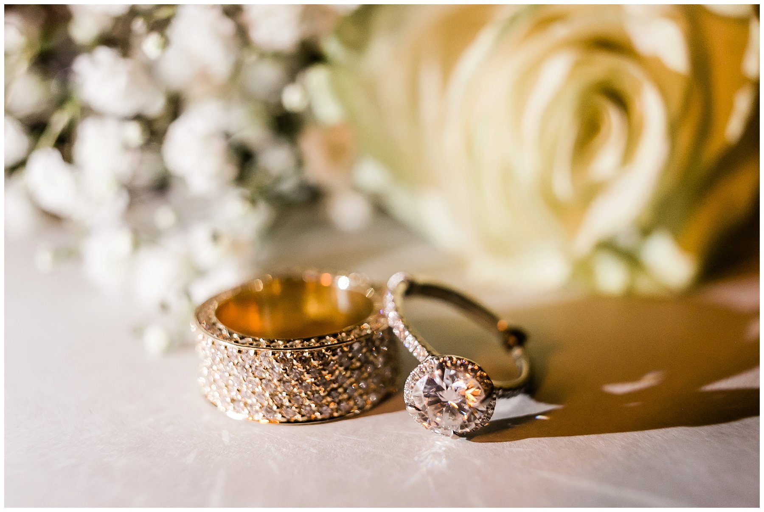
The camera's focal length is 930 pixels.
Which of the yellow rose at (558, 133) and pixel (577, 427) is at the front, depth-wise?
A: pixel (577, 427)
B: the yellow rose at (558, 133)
A: pixel (577, 427)

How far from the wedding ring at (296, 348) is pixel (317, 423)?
0.4 in.

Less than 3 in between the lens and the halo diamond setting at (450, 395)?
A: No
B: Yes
A: No

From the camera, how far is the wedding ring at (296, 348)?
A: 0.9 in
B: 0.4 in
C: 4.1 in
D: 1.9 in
C: 4.1 in

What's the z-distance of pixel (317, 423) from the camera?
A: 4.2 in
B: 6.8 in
A: 4.2 in

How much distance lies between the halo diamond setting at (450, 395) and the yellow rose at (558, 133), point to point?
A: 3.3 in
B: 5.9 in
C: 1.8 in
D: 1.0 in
C: 1.8 in

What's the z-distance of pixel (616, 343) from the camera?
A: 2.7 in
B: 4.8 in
B: 4.8 in

